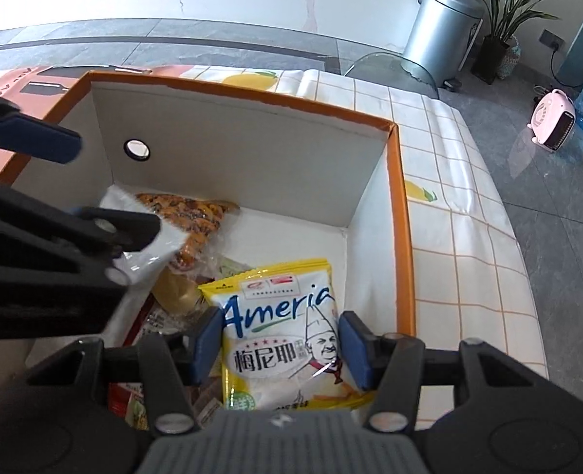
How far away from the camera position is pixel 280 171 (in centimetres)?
26.2

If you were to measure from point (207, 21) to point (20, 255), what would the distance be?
1.634 meters

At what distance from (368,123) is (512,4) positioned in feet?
5.625

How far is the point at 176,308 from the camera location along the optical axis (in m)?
0.216

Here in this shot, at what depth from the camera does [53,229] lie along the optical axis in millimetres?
93

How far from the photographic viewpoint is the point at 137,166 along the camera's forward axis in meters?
0.275

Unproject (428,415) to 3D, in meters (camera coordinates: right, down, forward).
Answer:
(0.097, 0.125, 0.222)

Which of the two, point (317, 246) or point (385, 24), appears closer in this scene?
point (317, 246)

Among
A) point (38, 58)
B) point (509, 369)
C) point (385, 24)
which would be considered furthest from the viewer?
point (385, 24)

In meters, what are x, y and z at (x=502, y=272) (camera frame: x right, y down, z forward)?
(0.201, 0.034, 0.305)

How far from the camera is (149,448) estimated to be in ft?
0.165

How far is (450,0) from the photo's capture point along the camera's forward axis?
1.058 metres

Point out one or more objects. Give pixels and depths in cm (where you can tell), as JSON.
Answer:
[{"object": "clear white pack", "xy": [163, 246]}, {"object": "brown cookie pack", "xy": [191, 213], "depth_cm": 26.2}, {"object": "bin", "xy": [441, 25], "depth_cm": 114.8}, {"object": "pink heater", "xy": [553, 120], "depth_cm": 115.9}, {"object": "checked lemon-print cloth", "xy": [459, 205], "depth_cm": 34.6}, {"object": "orange-rimmed white box", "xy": [400, 215], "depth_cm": 17.9}]

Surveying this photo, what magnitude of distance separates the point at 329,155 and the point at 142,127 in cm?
13.6

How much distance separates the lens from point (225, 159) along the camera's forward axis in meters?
0.259

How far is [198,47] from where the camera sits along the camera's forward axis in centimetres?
122.0

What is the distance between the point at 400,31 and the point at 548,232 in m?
1.033

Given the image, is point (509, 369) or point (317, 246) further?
point (317, 246)
